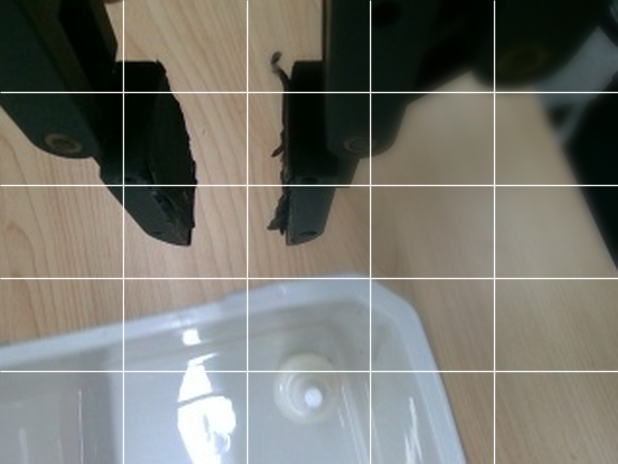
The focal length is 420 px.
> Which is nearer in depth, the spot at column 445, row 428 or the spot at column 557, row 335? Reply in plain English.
The spot at column 445, row 428 is nearer the lens.
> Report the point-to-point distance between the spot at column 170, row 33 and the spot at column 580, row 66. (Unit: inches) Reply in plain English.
I get 41.8 inches.
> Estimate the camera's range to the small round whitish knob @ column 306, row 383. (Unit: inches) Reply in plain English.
Roughly 9.2 inches from the viewpoint.
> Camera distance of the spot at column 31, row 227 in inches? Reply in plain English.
The depth is 9.8 inches.
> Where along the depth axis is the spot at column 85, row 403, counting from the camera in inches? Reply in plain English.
Estimated at 8.9 inches.
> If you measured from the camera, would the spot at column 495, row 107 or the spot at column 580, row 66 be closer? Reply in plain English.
The nearer one is the spot at column 495, row 107.
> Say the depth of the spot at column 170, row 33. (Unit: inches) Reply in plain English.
Roughly 11.3 inches.
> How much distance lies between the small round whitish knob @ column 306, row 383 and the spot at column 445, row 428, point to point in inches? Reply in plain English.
Looks like 5.1 inches.
